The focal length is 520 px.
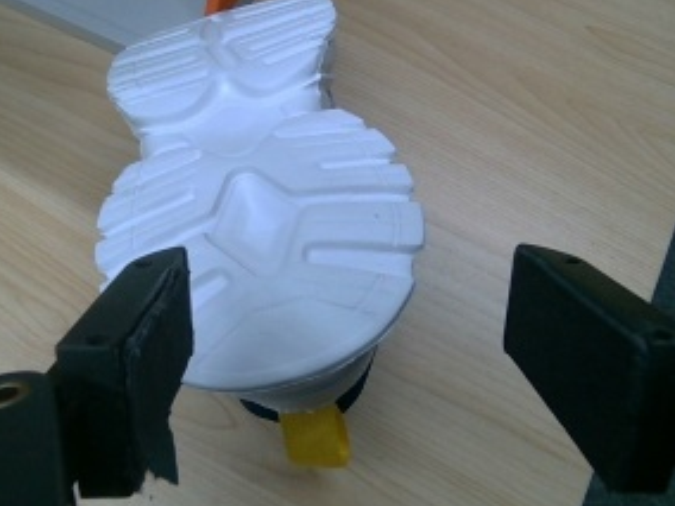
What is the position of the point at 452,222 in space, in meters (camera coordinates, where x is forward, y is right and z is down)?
(0.261, 0.057, -0.016)

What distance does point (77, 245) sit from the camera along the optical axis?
0.245 meters

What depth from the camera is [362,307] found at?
0.118m

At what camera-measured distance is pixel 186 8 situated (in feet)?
0.938

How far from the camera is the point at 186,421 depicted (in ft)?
0.727

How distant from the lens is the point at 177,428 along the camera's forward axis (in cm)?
22.0

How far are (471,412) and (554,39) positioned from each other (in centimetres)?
21.8

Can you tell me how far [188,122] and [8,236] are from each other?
13.3cm

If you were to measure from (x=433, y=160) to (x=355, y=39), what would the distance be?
0.088 meters

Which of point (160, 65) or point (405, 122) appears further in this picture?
point (405, 122)

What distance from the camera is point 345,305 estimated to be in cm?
11.9

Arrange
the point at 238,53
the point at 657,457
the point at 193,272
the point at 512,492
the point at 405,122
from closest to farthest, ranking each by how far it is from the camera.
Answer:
the point at 657,457
the point at 193,272
the point at 238,53
the point at 512,492
the point at 405,122

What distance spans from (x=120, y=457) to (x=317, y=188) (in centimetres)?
8.8

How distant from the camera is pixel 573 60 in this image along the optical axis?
299 mm

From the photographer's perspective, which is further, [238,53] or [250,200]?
[238,53]

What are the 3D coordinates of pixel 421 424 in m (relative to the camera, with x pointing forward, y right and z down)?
(0.228, 0.036, 0.074)

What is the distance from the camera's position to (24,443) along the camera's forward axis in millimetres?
55

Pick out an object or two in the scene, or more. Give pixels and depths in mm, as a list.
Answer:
- sole (262, 217): 141 mm
